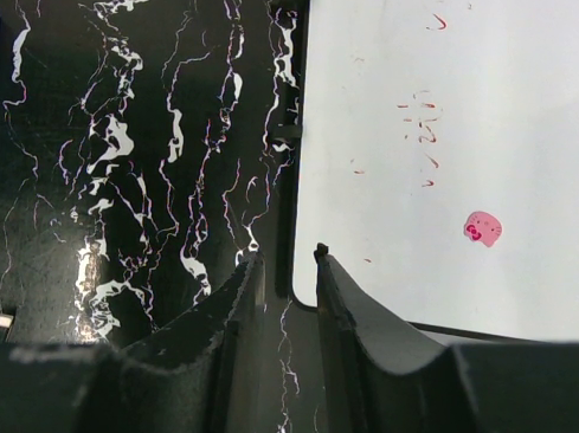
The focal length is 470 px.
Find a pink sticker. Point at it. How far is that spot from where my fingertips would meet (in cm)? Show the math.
Where the fingertips would meet: at (288, 263), depth ~ 14.9 cm
Pink sticker: at (482, 227), depth ~ 37.7 cm
Ahead = object depth - fingertip depth = 37.7 - 14.9 = 22.8 cm
Right of the fingertips ~ 15.6 cm
Down from the fingertips ~ 0.1 cm
Distance = sqrt(ahead**2 + right**2 + down**2) = sqrt(22.8**2 + 15.6**2 + 0.1**2) = 27.6 cm
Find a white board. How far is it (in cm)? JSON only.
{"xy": [490, 34], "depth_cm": 38.6}
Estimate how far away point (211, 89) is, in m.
0.469
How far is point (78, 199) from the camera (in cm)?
42.1
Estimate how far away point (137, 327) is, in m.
0.436
